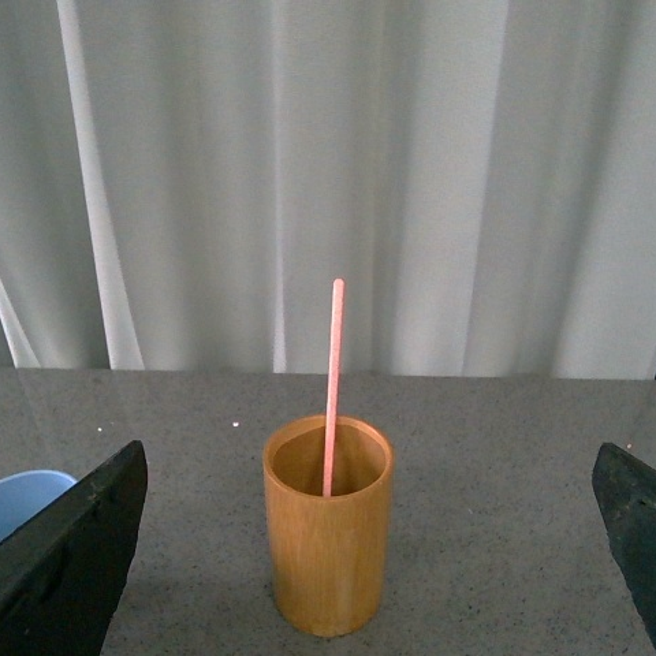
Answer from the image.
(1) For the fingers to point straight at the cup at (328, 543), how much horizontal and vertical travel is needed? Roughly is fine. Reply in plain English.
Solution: 0 cm to the left and 20 cm down to line up with the cup at (328, 543).
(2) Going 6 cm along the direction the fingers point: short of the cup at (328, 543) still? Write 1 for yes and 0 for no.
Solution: 1
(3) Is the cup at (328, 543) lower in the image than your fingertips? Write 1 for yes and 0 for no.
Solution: 1.
